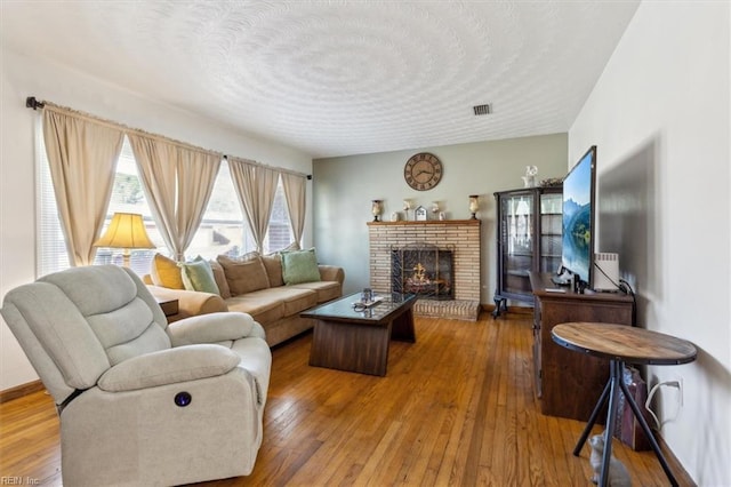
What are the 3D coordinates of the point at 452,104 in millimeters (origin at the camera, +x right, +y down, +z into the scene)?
(896, -1423, 3555)

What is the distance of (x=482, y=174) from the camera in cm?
502

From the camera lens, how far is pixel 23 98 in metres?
2.54

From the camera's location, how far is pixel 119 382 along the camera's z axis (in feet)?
4.76

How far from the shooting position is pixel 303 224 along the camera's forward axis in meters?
5.74

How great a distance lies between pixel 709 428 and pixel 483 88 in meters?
2.80

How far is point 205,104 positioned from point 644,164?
3.71m

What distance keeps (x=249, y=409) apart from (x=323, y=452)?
21.4 inches

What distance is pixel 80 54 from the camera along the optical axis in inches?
100.0

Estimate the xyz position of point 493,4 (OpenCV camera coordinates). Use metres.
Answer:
(0.75, -1.39, 2.02)

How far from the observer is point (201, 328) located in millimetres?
2176

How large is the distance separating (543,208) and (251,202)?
3733 millimetres

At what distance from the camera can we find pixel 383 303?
332cm

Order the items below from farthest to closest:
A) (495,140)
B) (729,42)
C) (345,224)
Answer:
(345,224) → (495,140) → (729,42)

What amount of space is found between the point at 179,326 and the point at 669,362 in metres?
2.46

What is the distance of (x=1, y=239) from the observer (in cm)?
241

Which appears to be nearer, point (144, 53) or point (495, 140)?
point (144, 53)

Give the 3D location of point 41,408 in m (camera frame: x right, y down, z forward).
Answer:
(-2.17, 1.10, 2.32)

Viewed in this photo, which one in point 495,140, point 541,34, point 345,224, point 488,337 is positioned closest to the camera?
point 541,34

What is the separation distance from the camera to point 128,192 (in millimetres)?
3281

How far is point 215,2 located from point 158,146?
76.5 inches

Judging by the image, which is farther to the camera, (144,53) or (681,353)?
(144,53)

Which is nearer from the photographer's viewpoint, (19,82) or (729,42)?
(729,42)
